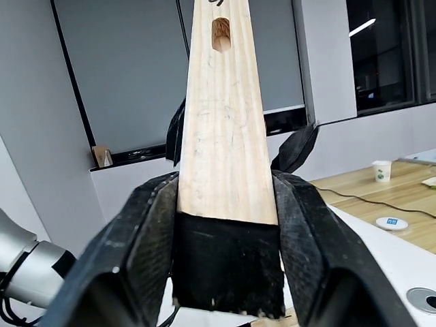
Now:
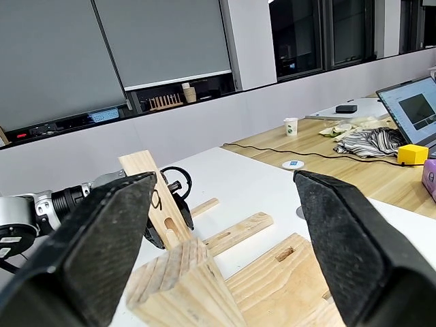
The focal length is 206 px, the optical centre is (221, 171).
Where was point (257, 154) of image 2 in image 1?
[340, 201]
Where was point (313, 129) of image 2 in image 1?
[411, 177]
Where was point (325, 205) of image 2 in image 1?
on the gripper
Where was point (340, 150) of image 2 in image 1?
out of view
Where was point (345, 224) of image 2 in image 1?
on the gripper
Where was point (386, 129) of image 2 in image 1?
out of view
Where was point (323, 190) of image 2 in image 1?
on the gripper
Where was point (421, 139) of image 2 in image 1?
out of view
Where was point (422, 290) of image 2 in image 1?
on the gripper
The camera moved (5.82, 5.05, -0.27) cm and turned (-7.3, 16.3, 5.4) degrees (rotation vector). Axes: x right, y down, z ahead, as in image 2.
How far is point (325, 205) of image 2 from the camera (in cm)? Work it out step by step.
Same point in image 1: it moves with the camera, so can't triangulate
Depth by eye ≈ 7.2 cm
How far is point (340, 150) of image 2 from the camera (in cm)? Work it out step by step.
Same point in image 1: out of view, so can't triangulate
Depth by eye ≈ 73.8 cm
